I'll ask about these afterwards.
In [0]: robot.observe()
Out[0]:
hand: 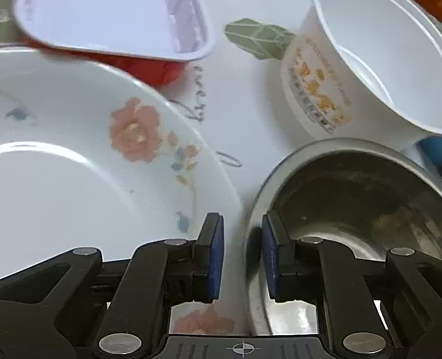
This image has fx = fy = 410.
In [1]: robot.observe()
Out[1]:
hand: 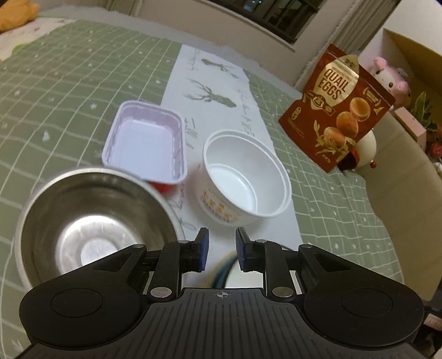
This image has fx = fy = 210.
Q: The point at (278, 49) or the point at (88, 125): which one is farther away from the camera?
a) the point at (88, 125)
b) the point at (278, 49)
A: b
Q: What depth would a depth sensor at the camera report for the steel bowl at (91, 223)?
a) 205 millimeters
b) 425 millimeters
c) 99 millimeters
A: a
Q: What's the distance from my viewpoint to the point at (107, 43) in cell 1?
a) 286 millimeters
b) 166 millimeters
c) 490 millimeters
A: c
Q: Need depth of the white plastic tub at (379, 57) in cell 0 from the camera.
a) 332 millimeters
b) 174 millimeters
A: a
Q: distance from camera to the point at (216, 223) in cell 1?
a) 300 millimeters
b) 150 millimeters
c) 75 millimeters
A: a
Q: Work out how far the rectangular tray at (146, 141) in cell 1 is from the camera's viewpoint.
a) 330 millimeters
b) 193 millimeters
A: a
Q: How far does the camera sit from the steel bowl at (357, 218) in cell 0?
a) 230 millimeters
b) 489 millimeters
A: a
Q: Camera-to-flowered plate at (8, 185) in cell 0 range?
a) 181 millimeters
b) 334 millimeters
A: a
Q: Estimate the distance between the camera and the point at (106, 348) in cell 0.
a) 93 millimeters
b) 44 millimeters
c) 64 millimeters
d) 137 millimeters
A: c
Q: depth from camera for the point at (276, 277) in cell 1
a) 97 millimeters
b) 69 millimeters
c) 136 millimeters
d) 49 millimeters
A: b
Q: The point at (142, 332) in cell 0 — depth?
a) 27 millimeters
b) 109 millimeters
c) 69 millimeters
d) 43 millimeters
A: c
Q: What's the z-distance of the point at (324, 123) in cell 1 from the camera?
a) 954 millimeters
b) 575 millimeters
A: b
